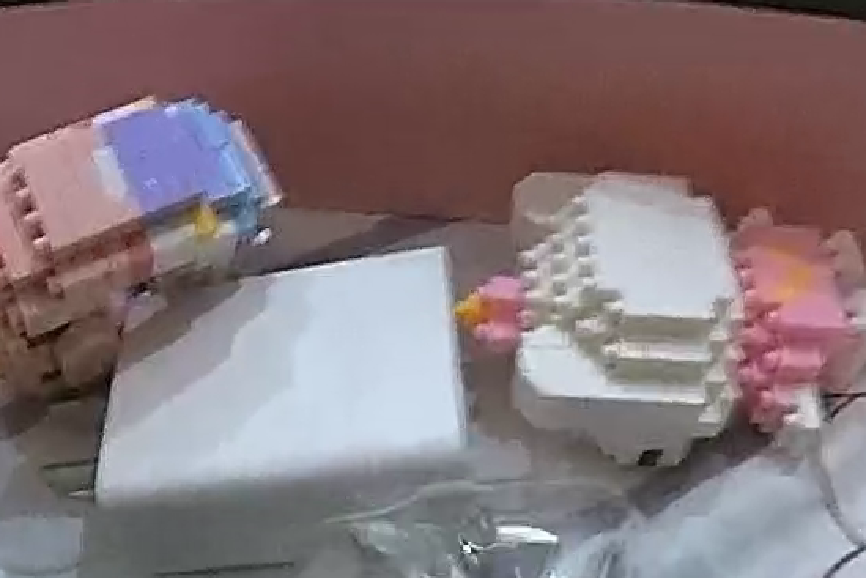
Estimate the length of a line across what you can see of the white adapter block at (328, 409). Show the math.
Real size ≈ 4.9 cm
Edges: (102, 442), (461, 390)
Apparent size = √((461 − 102)² + (442 − 390)²) = 363 px
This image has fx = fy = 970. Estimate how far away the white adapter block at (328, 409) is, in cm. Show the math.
Distance from the camera = focal length × real size / apparent size = 970 × 4.9 / 363 = 13.1 cm
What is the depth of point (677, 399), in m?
0.123
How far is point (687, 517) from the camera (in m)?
0.129
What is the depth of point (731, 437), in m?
0.135
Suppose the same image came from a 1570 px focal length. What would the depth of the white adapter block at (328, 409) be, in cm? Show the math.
Distance from the camera = focal length × real size / apparent size = 1570 × 4.9 / 363 = 21.2 cm
